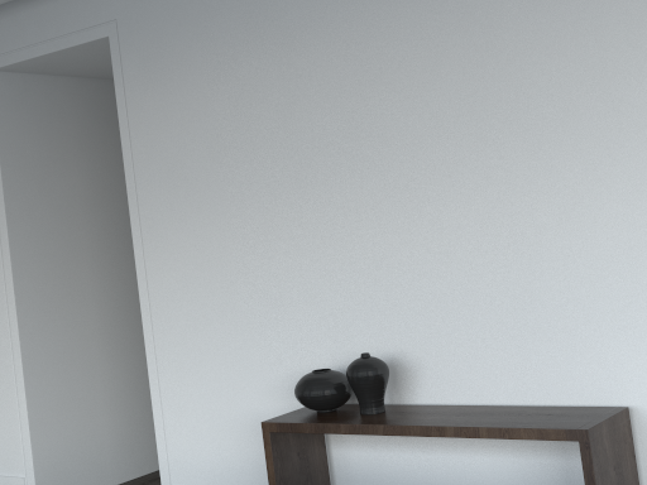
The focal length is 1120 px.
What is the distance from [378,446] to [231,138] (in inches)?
59.1

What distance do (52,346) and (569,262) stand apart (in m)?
3.18

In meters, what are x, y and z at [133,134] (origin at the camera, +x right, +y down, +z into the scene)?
(-0.94, -0.53, 5.45)

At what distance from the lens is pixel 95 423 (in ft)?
21.3

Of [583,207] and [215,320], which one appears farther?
[215,320]

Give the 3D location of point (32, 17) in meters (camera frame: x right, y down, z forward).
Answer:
(-1.55, -1.20, 5.79)

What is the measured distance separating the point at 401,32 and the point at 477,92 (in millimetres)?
420

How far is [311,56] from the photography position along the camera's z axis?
4816 millimetres

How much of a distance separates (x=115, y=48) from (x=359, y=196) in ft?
5.20

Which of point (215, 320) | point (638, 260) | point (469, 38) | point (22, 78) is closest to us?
point (638, 260)

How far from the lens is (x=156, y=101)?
5.34m

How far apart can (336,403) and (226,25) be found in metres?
1.77

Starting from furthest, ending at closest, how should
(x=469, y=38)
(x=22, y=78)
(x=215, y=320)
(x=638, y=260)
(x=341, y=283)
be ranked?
(x=22, y=78) > (x=215, y=320) > (x=341, y=283) > (x=469, y=38) > (x=638, y=260)

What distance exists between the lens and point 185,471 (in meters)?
5.44

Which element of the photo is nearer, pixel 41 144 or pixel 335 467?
pixel 335 467

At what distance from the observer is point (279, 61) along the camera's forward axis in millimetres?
4912

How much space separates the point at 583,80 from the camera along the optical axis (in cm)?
417

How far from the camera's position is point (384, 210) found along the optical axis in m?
4.69

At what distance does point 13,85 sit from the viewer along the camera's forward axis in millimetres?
6160

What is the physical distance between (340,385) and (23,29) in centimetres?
269

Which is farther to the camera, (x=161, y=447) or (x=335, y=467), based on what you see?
(x=161, y=447)

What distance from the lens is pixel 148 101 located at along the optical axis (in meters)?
5.37

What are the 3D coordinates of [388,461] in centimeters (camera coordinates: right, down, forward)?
(26, 91, 479)
